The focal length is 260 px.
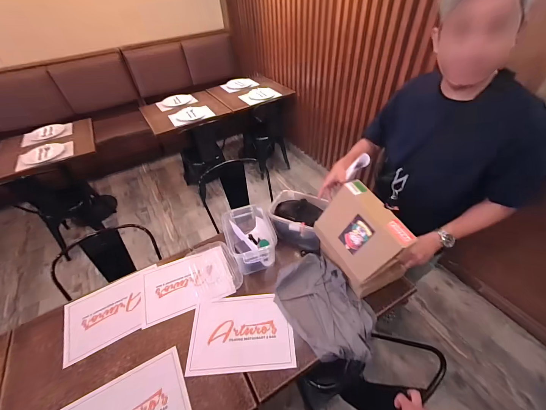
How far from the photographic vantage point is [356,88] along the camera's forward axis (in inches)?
68.96

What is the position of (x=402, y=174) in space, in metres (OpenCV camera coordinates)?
(0.446, -0.104, 0.880)

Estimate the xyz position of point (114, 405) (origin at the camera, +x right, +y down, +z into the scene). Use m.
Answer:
(-0.447, 0.564, 0.719)

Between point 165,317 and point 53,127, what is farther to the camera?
point 53,127

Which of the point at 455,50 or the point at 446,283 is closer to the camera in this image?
the point at 455,50

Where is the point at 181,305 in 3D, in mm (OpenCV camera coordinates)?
(-333, 365, 933)

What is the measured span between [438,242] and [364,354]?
1.378 ft

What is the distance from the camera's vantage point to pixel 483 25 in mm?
572

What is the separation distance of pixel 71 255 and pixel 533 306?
2.801m

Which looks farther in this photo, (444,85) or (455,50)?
(444,85)

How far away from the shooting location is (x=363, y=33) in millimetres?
1549

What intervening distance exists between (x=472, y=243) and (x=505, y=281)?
0.246 metres

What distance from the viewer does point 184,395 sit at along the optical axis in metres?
0.746

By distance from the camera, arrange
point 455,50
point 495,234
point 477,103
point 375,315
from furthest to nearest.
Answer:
point 495,234 > point 375,315 > point 477,103 > point 455,50

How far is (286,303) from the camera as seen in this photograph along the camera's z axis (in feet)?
3.002

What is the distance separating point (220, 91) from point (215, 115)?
44.6 cm

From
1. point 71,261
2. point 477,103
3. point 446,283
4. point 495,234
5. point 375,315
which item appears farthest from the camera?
point 71,261

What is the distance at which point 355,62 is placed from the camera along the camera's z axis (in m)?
1.673

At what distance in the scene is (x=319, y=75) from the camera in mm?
1988

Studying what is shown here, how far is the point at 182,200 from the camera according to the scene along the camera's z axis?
2227 mm

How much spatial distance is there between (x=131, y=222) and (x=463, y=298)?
2360 millimetres

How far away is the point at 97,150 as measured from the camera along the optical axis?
194.6 centimetres

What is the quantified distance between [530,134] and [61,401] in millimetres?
1456
